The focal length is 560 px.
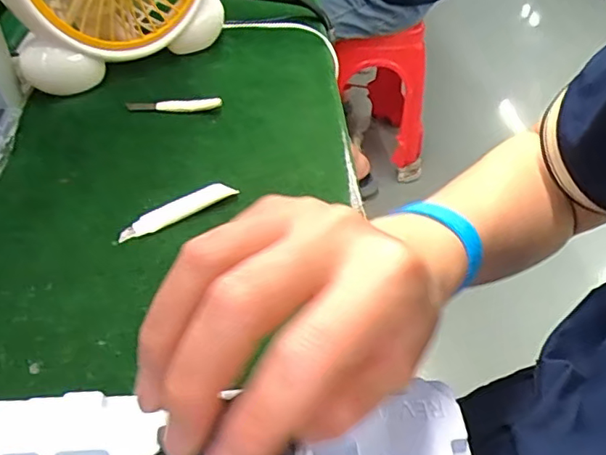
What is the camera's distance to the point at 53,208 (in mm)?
414

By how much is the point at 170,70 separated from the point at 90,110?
3.90 inches

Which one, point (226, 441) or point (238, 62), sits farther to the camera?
point (238, 62)

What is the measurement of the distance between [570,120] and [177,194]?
279mm

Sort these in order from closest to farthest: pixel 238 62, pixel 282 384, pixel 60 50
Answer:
1. pixel 282 384
2. pixel 60 50
3. pixel 238 62

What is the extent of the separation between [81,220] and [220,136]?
14.2cm

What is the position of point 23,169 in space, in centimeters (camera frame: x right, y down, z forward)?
(-22.2, -4.6, 44.5)

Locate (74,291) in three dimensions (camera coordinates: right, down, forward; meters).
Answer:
(-0.148, 0.041, 0.362)

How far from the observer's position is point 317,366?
0.154 meters

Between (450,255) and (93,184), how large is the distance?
0.292 meters

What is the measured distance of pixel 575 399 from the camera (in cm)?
31.2

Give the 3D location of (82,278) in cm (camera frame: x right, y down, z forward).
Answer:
(-14.6, 3.4, 37.0)

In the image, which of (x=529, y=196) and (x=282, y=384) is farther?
(x=529, y=196)

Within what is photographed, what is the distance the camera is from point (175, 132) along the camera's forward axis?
0.496 m

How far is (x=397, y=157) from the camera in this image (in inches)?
65.01

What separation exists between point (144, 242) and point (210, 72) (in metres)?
0.249

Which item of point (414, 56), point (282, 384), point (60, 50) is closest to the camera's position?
point (282, 384)

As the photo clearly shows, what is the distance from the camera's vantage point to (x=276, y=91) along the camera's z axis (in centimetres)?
55.1

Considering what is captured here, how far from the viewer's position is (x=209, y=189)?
1.403 ft

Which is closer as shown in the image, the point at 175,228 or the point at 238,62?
the point at 175,228

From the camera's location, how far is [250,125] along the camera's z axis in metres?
0.505

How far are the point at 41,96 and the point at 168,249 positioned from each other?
23.7 centimetres

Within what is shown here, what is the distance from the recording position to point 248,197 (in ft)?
1.413
